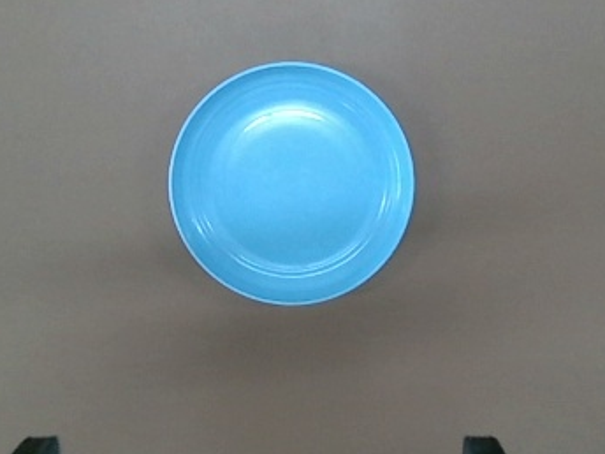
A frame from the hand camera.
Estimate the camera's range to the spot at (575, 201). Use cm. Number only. 57.7
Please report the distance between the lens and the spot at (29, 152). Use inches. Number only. 22.1
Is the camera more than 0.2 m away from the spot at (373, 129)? Yes
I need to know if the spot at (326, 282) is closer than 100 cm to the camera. Yes
